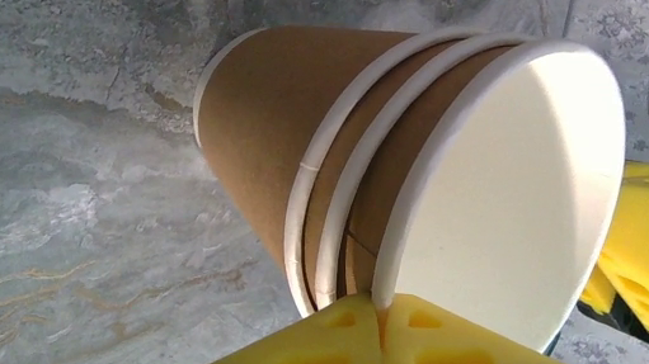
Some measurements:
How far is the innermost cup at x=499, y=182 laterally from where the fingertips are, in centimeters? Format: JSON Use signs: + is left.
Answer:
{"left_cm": -3.1}
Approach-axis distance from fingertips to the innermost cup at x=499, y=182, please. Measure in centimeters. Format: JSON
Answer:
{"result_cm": 4.3}
